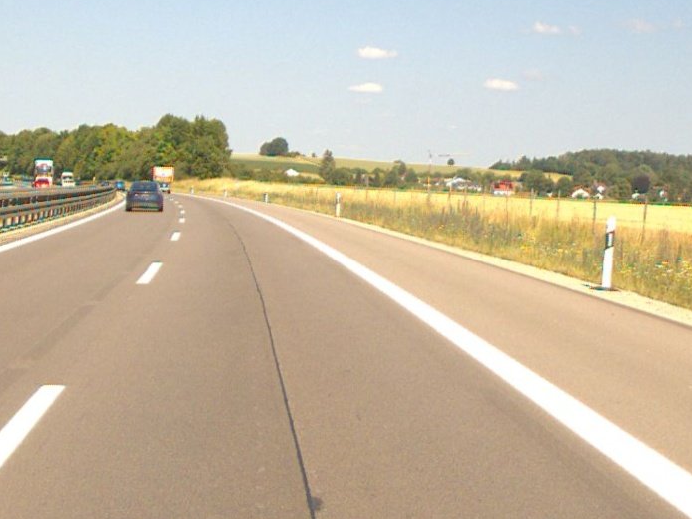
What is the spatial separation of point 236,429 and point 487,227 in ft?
109

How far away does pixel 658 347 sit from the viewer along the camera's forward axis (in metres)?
15.2

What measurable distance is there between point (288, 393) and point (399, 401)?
845 mm

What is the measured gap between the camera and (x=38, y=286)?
22677 mm

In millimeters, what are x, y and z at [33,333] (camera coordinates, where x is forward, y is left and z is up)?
(15699, 3056, -696)

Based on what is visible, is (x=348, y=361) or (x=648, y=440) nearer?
(x=648, y=440)

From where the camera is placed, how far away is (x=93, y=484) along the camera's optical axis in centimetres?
807

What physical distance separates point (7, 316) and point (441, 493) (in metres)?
10.4

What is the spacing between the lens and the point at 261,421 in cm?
1042

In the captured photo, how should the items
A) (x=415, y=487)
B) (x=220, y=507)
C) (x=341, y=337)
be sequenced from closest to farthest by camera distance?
(x=220, y=507) < (x=415, y=487) < (x=341, y=337)

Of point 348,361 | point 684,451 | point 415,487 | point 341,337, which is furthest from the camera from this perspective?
point 341,337

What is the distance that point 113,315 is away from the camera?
1788 cm

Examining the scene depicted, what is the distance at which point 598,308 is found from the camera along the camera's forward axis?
19603 mm

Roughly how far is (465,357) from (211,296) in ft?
23.9

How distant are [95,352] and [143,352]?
1.38ft

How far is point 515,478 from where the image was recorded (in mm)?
8440

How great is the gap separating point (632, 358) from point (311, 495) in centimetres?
687

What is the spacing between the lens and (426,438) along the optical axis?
9.67 metres

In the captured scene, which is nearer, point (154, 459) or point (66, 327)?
point (154, 459)

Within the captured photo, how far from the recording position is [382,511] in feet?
25.0

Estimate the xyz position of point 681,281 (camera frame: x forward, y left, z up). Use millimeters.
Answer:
(24633, -5072, -323)

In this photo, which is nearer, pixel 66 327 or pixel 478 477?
pixel 478 477

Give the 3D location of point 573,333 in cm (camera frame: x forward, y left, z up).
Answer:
(1645, -229, -71)
